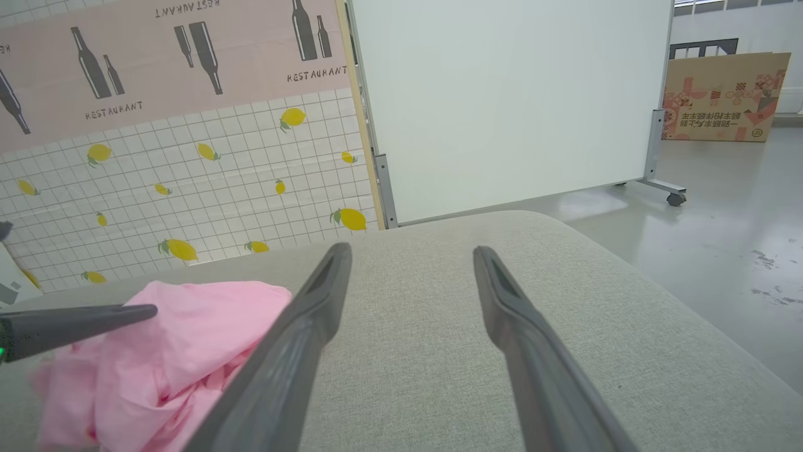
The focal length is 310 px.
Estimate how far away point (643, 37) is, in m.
1.055
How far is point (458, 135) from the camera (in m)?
1.115
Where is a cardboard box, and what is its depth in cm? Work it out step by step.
Position in the image: (721, 95)
Endpoints: (725, 140), (727, 55)
Apparent size = sqrt((727 - 725)**2 + (140 - 55)**2) = 85 px
True size ~ 44.9 cm
Depth = focal length * true size / apparent size = 310 * 44.9 / 85 = 163.8 cm
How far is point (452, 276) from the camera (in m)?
0.394
